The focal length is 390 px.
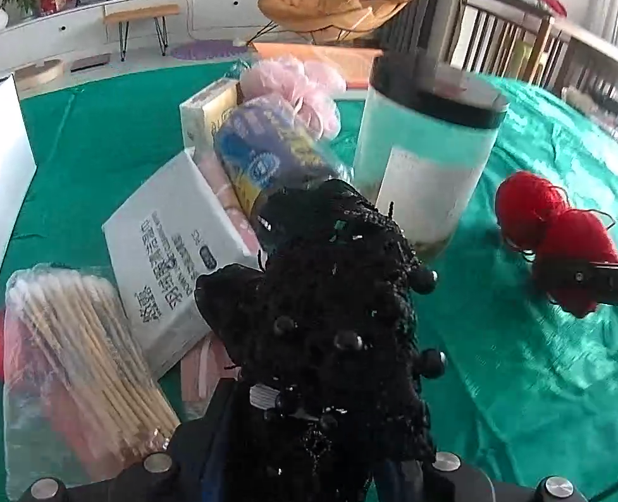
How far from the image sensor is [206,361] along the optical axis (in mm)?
173

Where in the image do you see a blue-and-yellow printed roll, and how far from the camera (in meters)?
(269, 159), 0.230 meters

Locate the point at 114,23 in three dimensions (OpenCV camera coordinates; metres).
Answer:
(-1.243, -1.530, 2.013)

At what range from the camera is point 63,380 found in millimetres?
119

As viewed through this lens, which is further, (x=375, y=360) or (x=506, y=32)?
(x=506, y=32)

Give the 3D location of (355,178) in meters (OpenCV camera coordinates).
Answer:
(0.031, -0.048, 0.251)

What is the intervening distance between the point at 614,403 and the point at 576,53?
11.755 feet

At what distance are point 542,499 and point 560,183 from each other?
1.398ft

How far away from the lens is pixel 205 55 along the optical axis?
2.086m

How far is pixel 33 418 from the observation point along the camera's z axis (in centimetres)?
9.9

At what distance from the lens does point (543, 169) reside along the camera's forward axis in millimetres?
401

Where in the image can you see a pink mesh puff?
(294,92)

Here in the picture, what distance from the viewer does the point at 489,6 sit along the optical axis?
6.189 ft

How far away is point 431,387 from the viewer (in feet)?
0.622

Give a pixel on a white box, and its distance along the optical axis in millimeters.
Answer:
(174, 260), 188 millimeters

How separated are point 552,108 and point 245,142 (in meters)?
0.677

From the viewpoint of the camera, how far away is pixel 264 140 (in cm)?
24.4

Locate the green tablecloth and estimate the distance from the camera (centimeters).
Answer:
(547, 392), 19.1 centimeters

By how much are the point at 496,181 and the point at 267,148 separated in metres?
0.243

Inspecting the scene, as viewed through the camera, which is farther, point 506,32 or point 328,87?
point 506,32

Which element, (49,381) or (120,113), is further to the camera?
(120,113)
